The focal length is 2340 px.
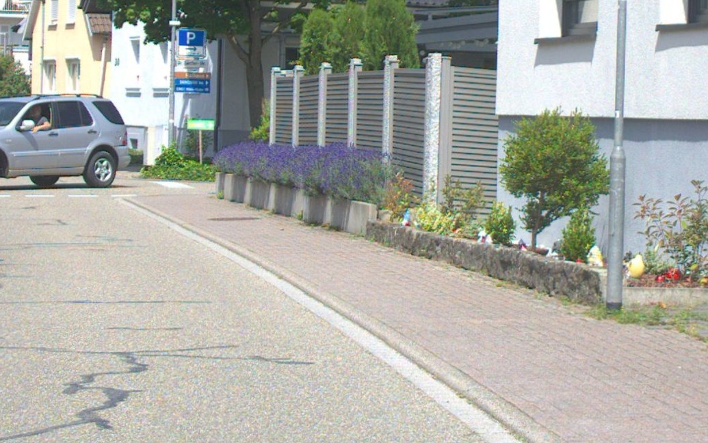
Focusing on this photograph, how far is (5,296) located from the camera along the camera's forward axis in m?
18.3

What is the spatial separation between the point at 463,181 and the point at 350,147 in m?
3.01

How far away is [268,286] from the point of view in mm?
19378

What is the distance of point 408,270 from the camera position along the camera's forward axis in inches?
828

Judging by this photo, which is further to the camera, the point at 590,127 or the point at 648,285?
the point at 590,127

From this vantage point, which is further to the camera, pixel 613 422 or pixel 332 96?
pixel 332 96

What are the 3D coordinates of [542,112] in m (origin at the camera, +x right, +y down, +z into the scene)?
(2.01, -1.15, 25.07)

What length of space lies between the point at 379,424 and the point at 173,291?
7.89 metres

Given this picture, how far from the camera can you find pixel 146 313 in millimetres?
16882

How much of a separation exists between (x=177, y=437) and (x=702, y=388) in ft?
10.6

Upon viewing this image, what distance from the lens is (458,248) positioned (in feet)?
73.8

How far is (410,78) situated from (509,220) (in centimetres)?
603

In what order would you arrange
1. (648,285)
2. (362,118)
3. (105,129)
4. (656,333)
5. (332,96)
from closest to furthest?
(656,333) → (648,285) → (362,118) → (332,96) → (105,129)

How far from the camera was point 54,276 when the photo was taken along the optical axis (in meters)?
20.8

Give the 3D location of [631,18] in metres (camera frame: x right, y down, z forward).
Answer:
(2.60, -1.89, 22.00)

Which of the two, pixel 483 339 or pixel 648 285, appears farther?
pixel 648 285

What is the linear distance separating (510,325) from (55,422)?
523 centimetres

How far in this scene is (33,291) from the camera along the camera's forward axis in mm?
19065

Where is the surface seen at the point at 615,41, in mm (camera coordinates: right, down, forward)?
(2498, -1709, 22463)

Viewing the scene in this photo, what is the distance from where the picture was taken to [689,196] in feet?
67.2

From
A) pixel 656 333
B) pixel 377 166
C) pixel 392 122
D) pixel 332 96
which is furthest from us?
pixel 332 96

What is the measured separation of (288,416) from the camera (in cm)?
1157

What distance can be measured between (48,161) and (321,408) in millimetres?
32233
